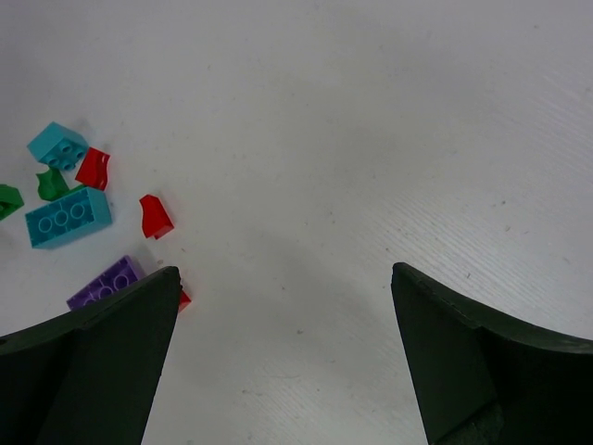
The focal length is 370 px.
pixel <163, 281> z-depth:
13 centimetres
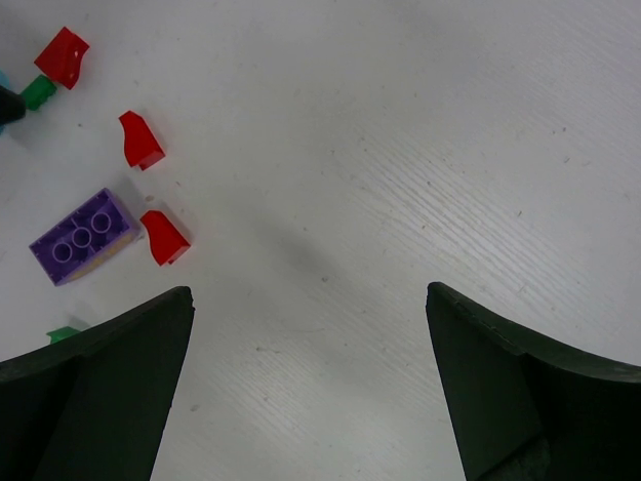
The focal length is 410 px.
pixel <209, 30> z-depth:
27 centimetres
